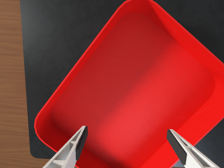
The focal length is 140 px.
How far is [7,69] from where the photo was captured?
0.233 m

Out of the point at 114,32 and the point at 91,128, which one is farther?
the point at 91,128

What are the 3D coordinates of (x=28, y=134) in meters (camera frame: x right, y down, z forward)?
(-0.153, 0.092, 0.253)

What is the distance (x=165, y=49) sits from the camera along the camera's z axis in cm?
21.5

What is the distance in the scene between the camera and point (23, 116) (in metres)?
0.247

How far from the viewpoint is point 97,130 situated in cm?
24.3

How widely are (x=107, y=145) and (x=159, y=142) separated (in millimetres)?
92

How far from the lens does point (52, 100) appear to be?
202 mm

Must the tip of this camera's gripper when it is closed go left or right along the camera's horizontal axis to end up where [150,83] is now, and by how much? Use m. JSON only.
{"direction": "right", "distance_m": 0.052}

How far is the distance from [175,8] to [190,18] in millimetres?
27

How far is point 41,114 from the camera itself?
0.204 meters

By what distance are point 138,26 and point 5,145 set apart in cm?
31.6

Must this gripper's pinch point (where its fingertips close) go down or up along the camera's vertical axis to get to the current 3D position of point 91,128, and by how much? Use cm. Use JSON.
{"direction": "down", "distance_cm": 3.9}

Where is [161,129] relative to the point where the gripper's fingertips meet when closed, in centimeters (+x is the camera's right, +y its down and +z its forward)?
(7.4, 3.9, 12.8)

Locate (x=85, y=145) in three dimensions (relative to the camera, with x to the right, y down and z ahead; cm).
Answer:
(-4.7, 11.0, 24.8)

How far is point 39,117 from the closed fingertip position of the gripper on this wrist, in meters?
0.151

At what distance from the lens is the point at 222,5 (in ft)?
0.672

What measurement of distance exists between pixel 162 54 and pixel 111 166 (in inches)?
8.52

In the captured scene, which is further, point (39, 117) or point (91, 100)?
point (91, 100)

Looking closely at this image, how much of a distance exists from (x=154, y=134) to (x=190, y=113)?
0.071 meters

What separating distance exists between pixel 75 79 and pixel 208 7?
23.1 cm

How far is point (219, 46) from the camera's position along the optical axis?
0.215 metres

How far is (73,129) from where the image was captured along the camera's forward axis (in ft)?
0.800

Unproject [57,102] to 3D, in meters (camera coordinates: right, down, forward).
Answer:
(-0.093, 0.032, 0.236)
